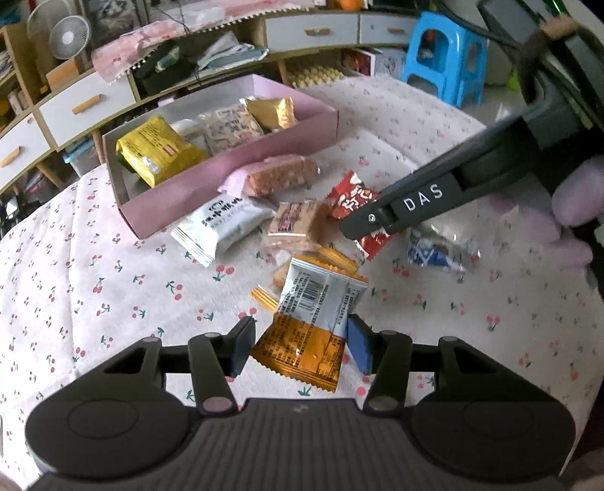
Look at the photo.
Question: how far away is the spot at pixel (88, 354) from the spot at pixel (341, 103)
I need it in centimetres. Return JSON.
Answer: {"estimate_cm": 44.8}

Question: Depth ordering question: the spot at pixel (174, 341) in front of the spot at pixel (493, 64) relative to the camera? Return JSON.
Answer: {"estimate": true}

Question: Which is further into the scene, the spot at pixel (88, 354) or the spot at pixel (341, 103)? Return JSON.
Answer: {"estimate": "spot at pixel (341, 103)"}

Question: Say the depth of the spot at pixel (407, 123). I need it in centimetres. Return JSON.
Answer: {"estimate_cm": 34.7}

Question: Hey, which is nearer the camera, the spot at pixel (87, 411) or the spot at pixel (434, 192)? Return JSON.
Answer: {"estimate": "spot at pixel (87, 411)"}

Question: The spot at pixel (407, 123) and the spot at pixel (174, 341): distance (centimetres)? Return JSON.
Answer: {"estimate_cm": 38.6}

